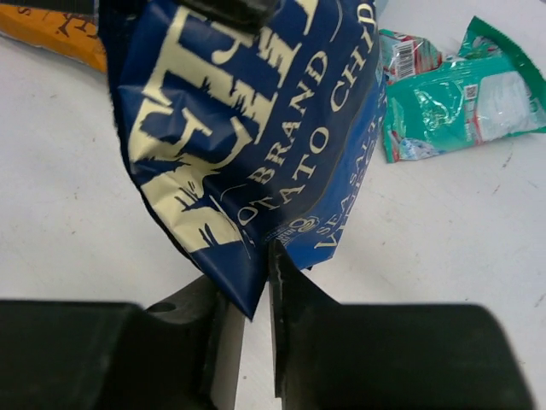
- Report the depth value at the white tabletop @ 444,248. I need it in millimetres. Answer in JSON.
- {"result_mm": 294}
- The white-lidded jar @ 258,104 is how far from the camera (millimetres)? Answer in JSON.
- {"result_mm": null}
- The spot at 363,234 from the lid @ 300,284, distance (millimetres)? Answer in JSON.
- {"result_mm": null}
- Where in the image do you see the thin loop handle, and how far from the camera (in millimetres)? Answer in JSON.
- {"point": null, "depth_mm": null}
